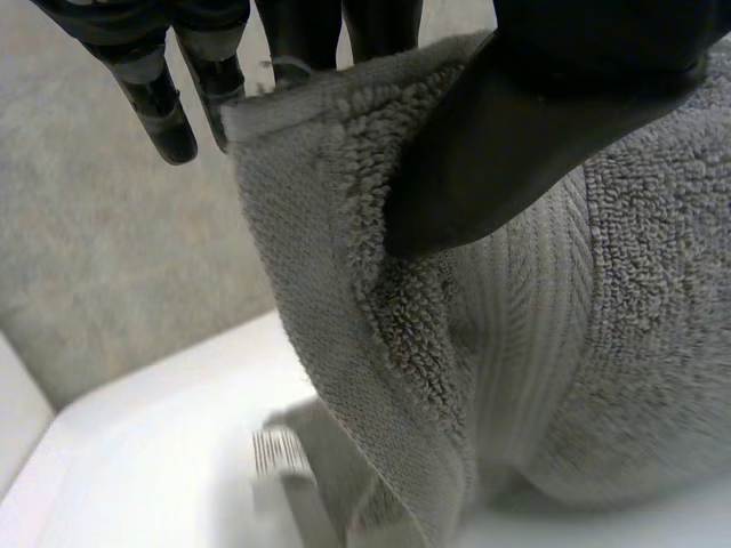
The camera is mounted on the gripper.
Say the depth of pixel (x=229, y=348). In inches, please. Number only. 23.2
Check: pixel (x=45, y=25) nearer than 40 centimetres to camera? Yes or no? no
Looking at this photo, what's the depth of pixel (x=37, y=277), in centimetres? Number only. 55.7
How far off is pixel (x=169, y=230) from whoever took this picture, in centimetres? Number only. 59.6
